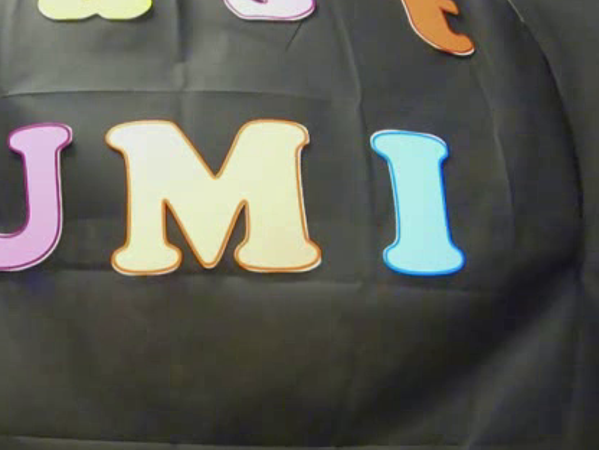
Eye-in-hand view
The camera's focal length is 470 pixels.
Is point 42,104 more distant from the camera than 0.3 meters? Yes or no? Yes.
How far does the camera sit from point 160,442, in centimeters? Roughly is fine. It's 73 centimeters away.
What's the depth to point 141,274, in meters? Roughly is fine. The depth is 0.77 meters.
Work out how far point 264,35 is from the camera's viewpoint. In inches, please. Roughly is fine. That's 36 inches.
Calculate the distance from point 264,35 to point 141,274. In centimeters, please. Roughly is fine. It's about 61 centimeters.
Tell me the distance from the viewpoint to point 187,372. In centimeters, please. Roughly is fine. I'd say 76 centimeters.
